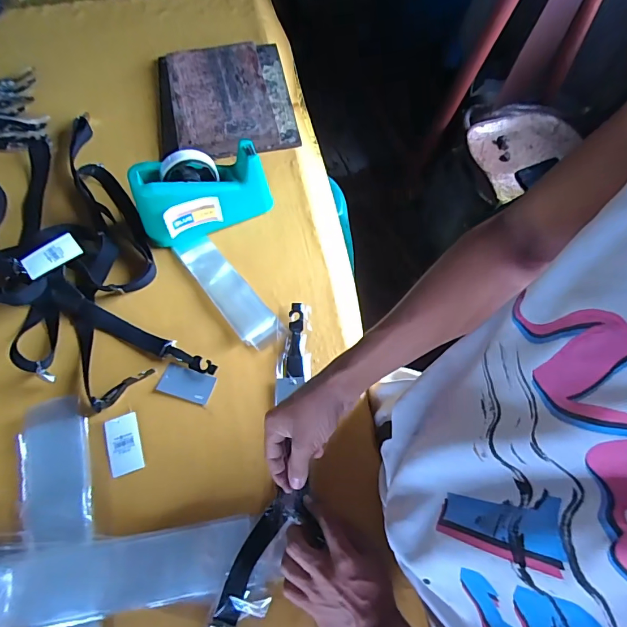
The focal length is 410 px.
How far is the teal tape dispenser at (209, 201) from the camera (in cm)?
63.1
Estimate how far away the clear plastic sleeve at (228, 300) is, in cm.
61.5
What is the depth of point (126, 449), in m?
0.519
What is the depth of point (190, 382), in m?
0.553
